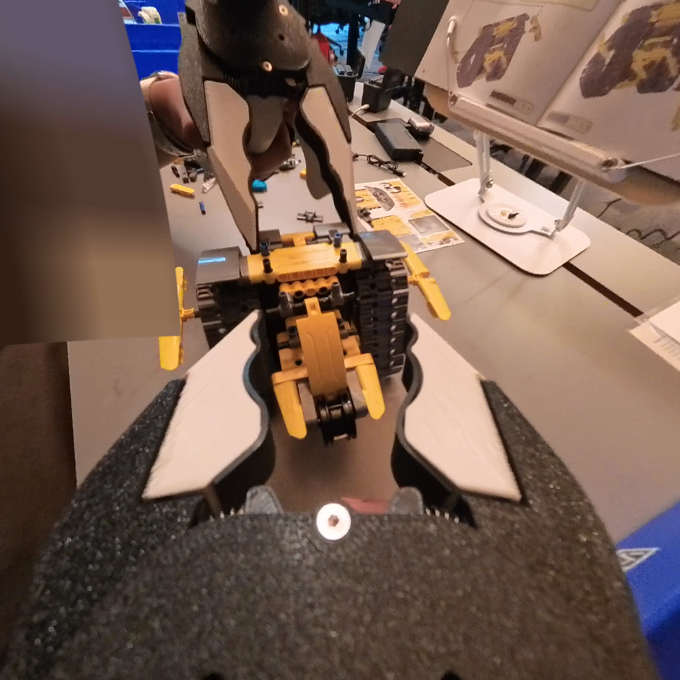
The distance from the camera to the white stand @ (515, 228) is four hundred thirty-six millimetres.
The surface at (661, 480) and the leaflet @ (404, 217) differ in depth, and the closer of them is the surface at (661, 480).
The depth at the surface at (395, 333) is two hundred nineteen millimetres.
